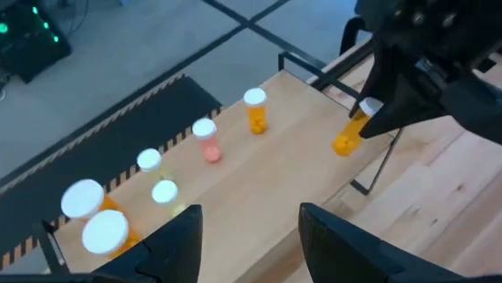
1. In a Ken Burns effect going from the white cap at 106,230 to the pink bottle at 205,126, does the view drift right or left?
Right.
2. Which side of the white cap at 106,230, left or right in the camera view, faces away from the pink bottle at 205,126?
Left.
